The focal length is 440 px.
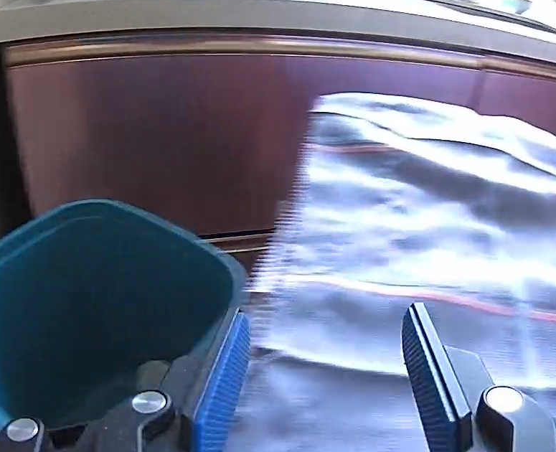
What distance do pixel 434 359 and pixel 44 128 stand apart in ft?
1.90

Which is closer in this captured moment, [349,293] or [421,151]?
[349,293]

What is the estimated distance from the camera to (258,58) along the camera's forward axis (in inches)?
21.52

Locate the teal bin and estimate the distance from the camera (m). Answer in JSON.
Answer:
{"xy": [84, 308], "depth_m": 0.377}

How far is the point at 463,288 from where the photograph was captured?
21.0cm

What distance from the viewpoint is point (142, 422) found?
0.07 meters

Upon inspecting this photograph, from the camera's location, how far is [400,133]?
355mm

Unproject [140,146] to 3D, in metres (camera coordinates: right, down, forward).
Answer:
(-0.189, -0.106, 0.580)

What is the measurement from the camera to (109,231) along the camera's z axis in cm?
34.8

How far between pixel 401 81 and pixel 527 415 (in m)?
0.63

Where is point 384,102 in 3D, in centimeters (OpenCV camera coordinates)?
(10.3, -12.0, 41.1)

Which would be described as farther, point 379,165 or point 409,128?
point 409,128

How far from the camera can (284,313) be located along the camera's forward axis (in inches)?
7.61

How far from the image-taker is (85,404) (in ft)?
1.24

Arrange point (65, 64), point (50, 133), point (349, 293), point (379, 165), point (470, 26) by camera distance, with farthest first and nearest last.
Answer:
point (470, 26)
point (50, 133)
point (65, 64)
point (379, 165)
point (349, 293)

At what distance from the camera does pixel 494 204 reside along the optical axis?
28.1 centimetres

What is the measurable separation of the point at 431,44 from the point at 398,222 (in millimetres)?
470

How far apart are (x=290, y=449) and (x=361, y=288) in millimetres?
89
